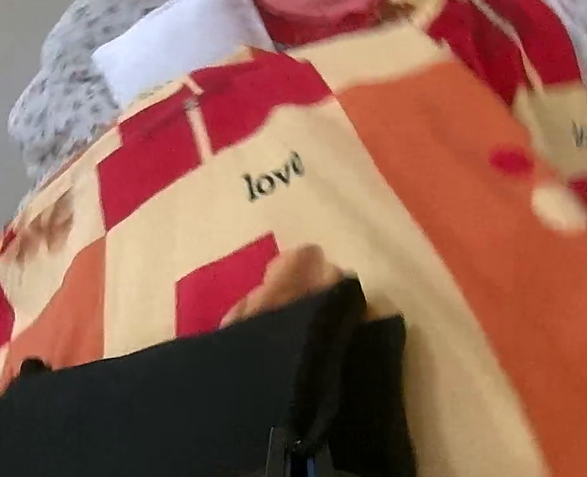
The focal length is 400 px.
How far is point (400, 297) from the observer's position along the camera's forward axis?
19.3 centimetres

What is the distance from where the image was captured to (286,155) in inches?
11.97

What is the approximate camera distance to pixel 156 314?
0.289 m

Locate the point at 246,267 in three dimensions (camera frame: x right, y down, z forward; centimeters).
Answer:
(-3.2, 1.9, 27.3)

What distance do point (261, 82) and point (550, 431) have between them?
35.6cm

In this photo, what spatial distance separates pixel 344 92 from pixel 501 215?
0.568 feet

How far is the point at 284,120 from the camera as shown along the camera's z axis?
32.3 cm

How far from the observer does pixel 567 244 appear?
6.75 inches

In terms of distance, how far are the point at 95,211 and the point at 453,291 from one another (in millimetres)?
366

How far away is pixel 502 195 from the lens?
0.206 m

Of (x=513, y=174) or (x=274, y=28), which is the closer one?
(x=513, y=174)

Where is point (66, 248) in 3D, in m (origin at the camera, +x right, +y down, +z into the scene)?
(-0.262, -0.002, 0.415)

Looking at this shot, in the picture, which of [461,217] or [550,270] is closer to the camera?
[550,270]

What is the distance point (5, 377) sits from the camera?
0.379 meters

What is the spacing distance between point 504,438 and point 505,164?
171mm

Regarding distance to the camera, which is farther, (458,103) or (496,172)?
(458,103)

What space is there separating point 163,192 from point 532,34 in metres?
0.455

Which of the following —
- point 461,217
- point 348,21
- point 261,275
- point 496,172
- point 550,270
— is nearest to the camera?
point 550,270

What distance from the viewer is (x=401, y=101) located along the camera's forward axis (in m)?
0.288

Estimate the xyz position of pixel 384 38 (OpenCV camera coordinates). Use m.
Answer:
(0.081, -0.190, 0.334)

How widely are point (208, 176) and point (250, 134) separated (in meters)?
0.051

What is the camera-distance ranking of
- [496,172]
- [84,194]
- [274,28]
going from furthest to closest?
[274,28] > [84,194] > [496,172]

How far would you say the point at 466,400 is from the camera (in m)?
0.142
